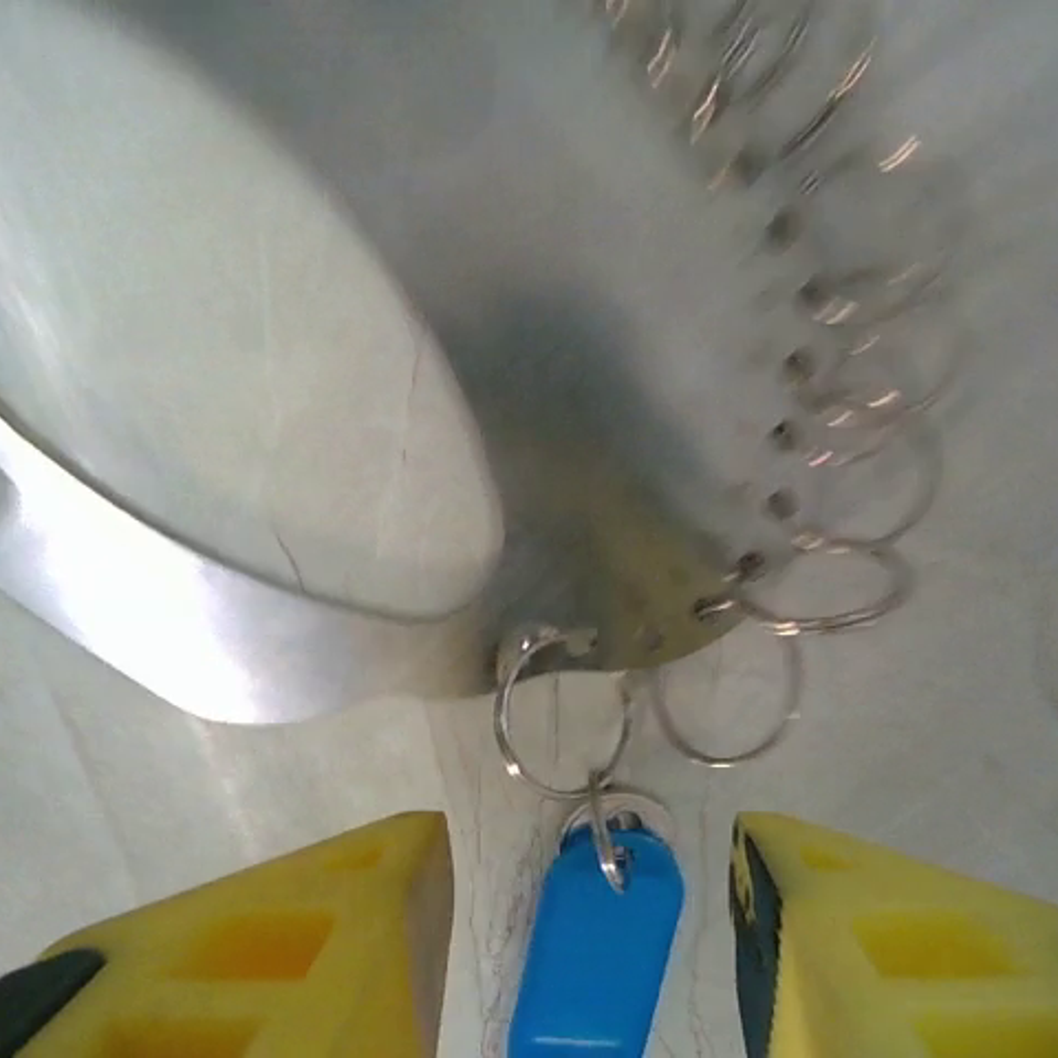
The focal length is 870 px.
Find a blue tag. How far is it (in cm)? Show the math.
Position in the image: (589, 981)
Edges: (532, 931), (666, 960)
Size in the image = √((666 - 532)² + (960 - 931)²) = 137 px
Physical size ≈ 2.0 cm
Distance = focal length × physical size / size in the image = 870 × 2.0 / 137 = 12.7 cm
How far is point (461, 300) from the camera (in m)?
0.12
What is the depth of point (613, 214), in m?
0.12
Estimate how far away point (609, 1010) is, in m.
0.13
